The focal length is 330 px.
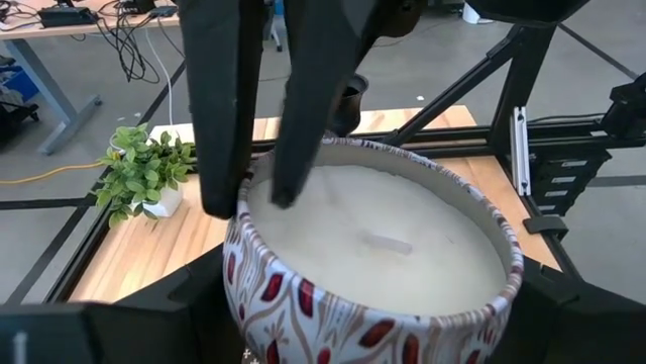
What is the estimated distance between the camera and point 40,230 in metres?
1.771

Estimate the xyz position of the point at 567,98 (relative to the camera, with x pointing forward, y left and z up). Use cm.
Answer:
(227.5, -170.3, 60.9)

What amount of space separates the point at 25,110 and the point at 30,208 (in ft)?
3.898

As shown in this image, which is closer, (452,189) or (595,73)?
(452,189)

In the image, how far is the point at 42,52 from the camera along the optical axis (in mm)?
3644

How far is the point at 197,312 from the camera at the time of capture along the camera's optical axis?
60mm

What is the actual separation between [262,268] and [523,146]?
2.082 ft

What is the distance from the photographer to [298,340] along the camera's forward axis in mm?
60

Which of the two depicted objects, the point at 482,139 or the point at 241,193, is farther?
the point at 482,139

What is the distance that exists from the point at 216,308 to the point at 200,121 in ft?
0.131

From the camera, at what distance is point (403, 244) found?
0.286 ft

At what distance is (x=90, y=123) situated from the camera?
2.551 m

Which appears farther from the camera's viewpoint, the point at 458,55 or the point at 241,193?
the point at 458,55

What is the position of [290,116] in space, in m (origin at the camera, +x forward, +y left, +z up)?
(0.069, 0.007, 0.014)

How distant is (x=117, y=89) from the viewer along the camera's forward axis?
2943mm

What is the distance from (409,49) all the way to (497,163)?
2768 millimetres

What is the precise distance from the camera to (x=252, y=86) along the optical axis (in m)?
0.073

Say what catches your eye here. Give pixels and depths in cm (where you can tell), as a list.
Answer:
- red-leaf patterned bowl (373,243): 8.7 cm
- candle stick holder (347,101)
